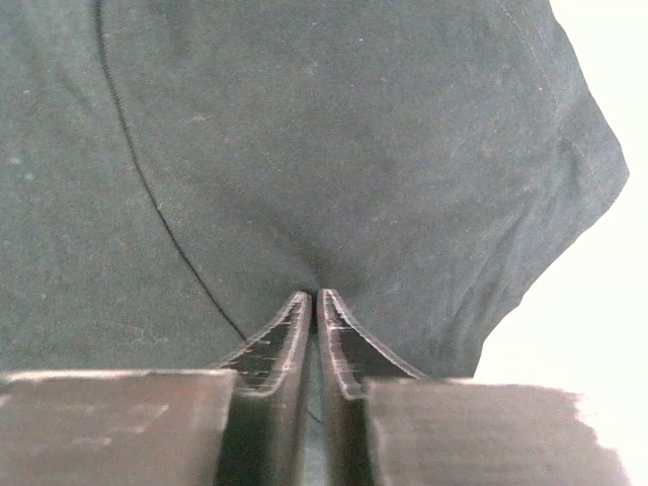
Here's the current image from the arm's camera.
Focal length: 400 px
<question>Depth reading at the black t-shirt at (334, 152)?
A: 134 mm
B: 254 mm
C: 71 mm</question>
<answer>A</answer>
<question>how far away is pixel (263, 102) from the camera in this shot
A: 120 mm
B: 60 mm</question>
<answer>A</answer>
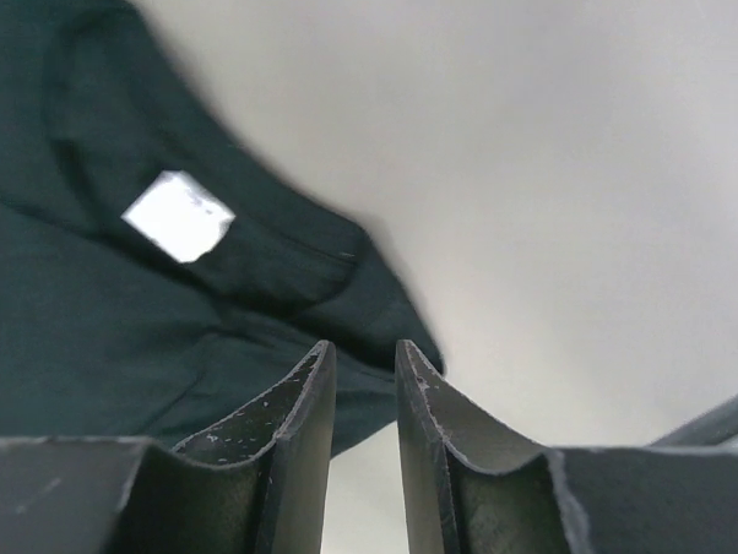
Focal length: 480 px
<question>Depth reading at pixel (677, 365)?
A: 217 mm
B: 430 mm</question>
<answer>A</answer>
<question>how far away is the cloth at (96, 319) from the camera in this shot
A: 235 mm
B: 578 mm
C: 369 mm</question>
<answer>A</answer>
